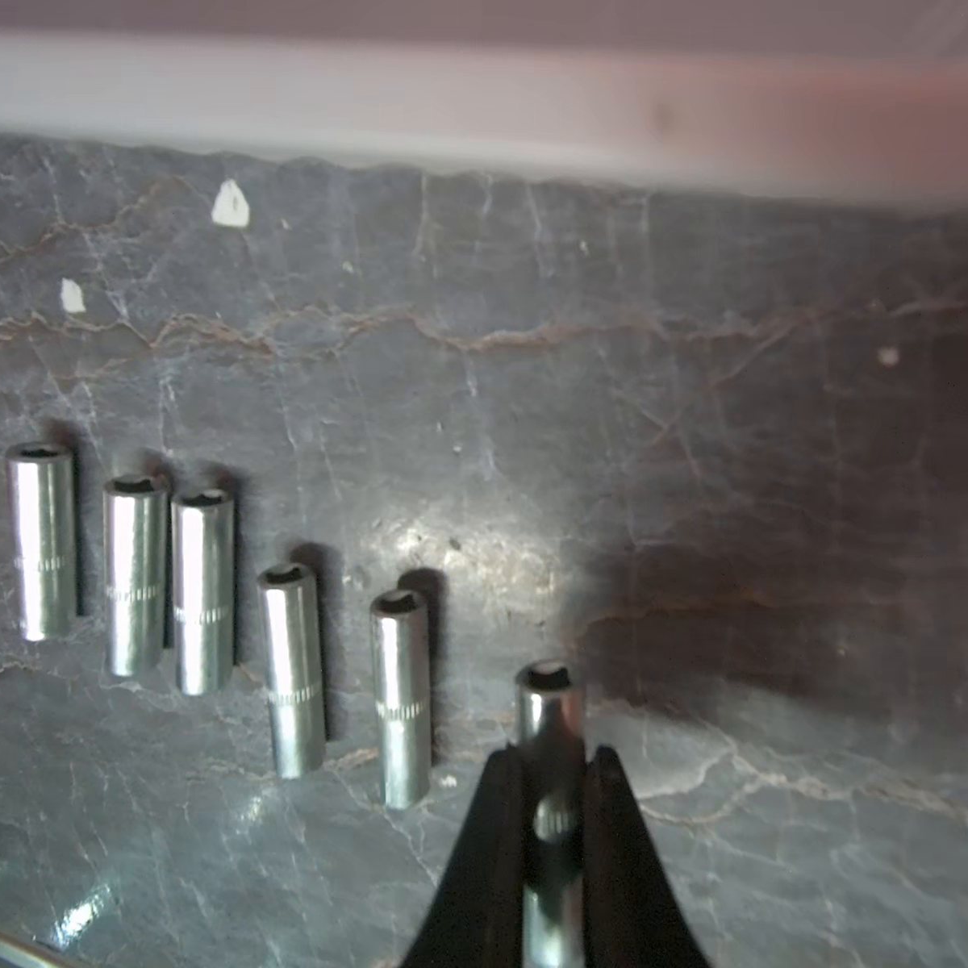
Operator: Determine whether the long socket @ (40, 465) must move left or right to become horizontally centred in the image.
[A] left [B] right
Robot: B
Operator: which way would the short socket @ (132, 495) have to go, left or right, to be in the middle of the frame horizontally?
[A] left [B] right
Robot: B
